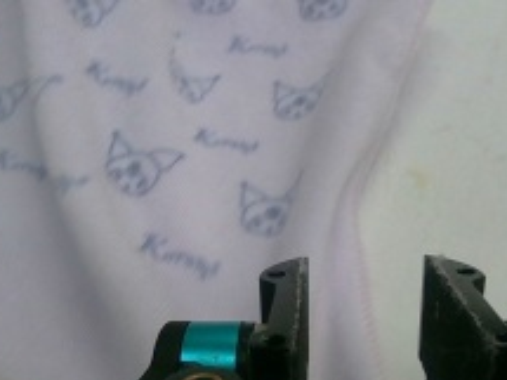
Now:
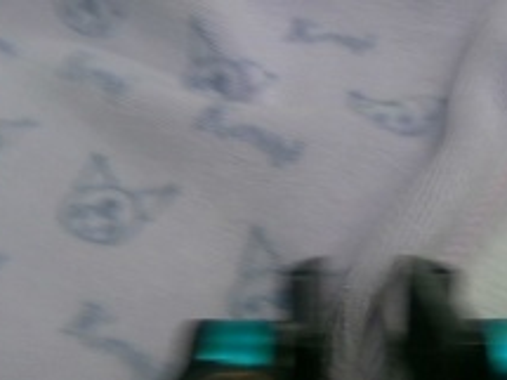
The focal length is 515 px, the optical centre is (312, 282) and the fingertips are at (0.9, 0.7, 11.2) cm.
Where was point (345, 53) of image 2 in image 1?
[266, 58]
